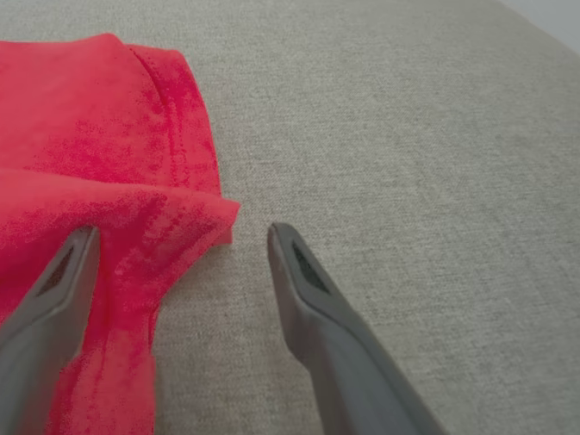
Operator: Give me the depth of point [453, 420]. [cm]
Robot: Roughly 12.7 centimetres from the viewpoint.
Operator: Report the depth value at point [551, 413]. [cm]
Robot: I'd say 13.5 centimetres.
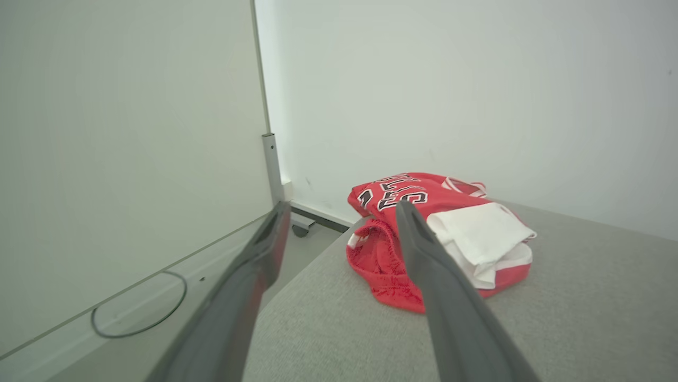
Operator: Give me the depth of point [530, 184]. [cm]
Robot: Roughly 61.6 centimetres from the viewpoint.
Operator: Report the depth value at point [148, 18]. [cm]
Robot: I'd say 57.3 centimetres.
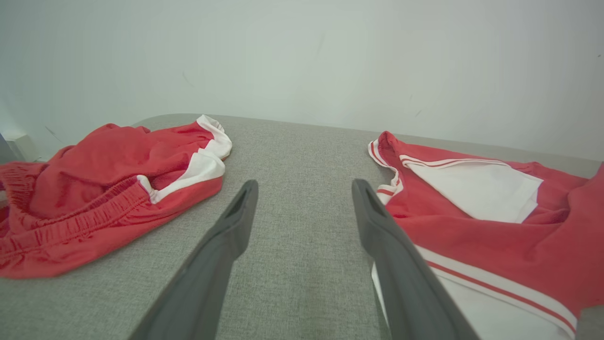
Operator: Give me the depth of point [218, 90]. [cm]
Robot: Roughly 58.7 centimetres from the viewpoint.
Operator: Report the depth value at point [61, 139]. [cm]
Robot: I'd say 67.1 centimetres.
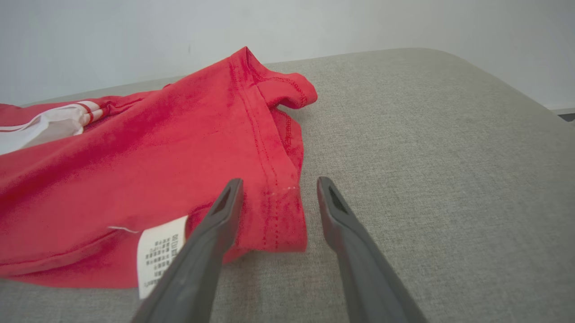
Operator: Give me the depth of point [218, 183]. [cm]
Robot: Roughly 15.4 centimetres from the viewpoint.
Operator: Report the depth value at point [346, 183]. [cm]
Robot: I'd say 15.9 centimetres.
